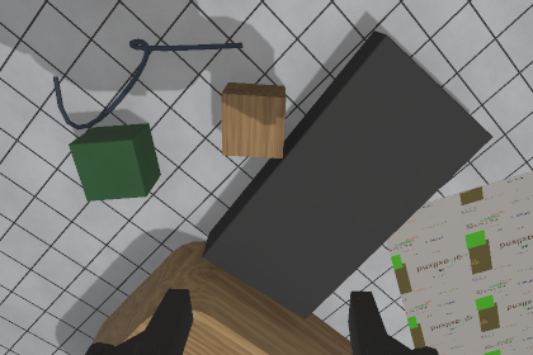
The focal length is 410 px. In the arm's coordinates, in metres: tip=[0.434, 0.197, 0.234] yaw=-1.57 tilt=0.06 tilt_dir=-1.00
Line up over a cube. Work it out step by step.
Cube: pixel (253, 119)
Spot straight below the gripper: (274, 149)
Gap right in the picture ≈ -0.013 m
Gap up in the picture ≈ 0.034 m
Picture right, in the arm's axes = (cos(yaw), sin(yaw)) = (cos(-1.57), sin(-1.57)) = (0.001, -1.000)
Picture up, in the arm's axes = (-sin(yaw), cos(yaw)) = (1.000, 0.001)
Move = gap right × picture right + gap up × picture up = -0.013 × (0.001, -1.000) + 0.034 × (1.000, 0.001) = (0.034, 0.013) m
Goal = tip + move = (0.434, 0.197) + (0.034, 0.013) = (0.468, 0.210) m
Distance to move = √(0.034² + 0.013²) = 0.036 m
Lined up before the move (within 0.02 m)? 0.036 ≥ 0.02, so no
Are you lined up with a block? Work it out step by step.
Block: pixel (116, 161)
Spot straight below the gripper: (274, 149)
Gap right in the picture ≈ -0.106 m
Gap up in the picture ≈ 0.005 m (measured parallel to the ground, though from here the point appears below the landing spot)
Picture right, in the arm's axes = (cos(yaw), sin(yaw)) = (cos(-1.57), sin(-1.57)) = (0.001, -1.000)
Picture up, in the arm's axes = (-sin(yaw), cos(yaw)) = (1.000, 0.001)
Move = gap right × picture right + gap up × picture up = -0.106 × (0.001, -1.000) + 0.005 × (1.000, 0.001) = (0.005, 0.106) m
Goal = tip + move = (0.434, 0.197) + (0.005, 0.106) = (0.439, 0.303) m
Distance to move = √(0.005² + 0.106²) = 0.106 m
Lined up (within 0.02 m)? 0.106 ≥ 0.02, so no
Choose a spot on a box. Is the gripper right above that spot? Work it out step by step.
Box: pixel (345, 179)
Spot straight below the gripper: (274, 149)
Gap right in the picture ≈ 0.052 m
Gap up in the picture ≈ -0.010 m
Picture right, in the arm's axes = (cos(yaw), sin(yaw)) = (cos(-1.57), sin(-1.57)) = (0.001, -1.000)
Picture up, in the arm's axes = (-sin(yaw), cos(yaw)) = (1.000, 0.001)
Move = gap right × picture right + gap up × picture up = 0.052 × (0.001, -1.000) + (-0.010) × (1.000, 0.001) = (-0.010, -0.052) m
Goal = tip + move = (0.434, 0.197) + (-0.010, -0.052) = (0.424, 0.145) m
Distance to move = √((-0.010)² + (-0.052)²) = 0.053 m
Lined up (within 0.02 m)? 0.053 ≥ 0.02, so no
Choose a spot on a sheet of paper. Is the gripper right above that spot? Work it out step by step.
Sheet of paper: pixel (522, 282)
Spot straight below the gripper: (274, 149)
Gap right in the picture ≈ 0.236 m
Gap up in the picture ≈ -0.133 m
Picture right, in the arm's axes = (cos(yaw), sin(yaw)) = (cos(-1.57), sin(-1.57)) = (0.001, -1.000)
Picture up, in the arm's axes = (-sin(yaw), cos(yaw)) = (1.000, 0.001)
Move = gap right × picture right + gap up × picture up = 0.236 × (0.001, -1.000) + (-0.133) × (1.000, 0.001) = (-0.133, -0.236) m
Goal = tip + move = (0.434, 0.197) + (-0.133, -0.236) = (0.301, -0.039) m
Distance to move = √((-0.133)² + (-0.236)²) = 0.271 m
Lined up (within 0.02 m)? 0.271 ≥ 0.02, so no
